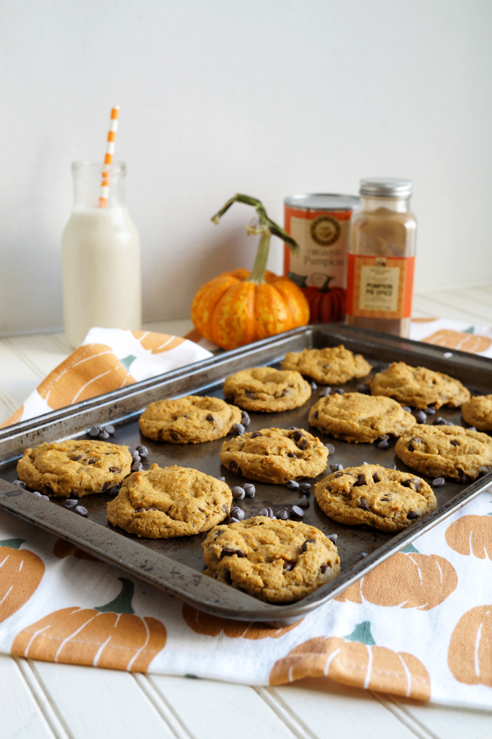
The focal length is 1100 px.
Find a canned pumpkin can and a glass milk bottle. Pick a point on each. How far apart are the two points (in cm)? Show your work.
Canned pumpkin can: at (319, 250), depth: about 92.3 cm
Glass milk bottle: at (100, 256), depth: about 85.4 cm
Gap in the image plane: about 17.5 cm
Depth gap = 92.3 - 85.4 = 6.9 cm
Total distance = sqrt(gap in the image plane^2 + depth gap^2) = sqrt(17.5^2 + 6.9^2) = 18.8 cm
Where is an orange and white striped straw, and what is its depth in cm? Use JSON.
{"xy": [108, 156], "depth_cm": 84.2}
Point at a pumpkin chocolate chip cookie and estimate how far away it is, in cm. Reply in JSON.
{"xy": [271, 559], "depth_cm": 58.6}
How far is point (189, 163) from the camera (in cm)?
94.7
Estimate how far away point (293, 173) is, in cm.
100.2
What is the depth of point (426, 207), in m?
1.094
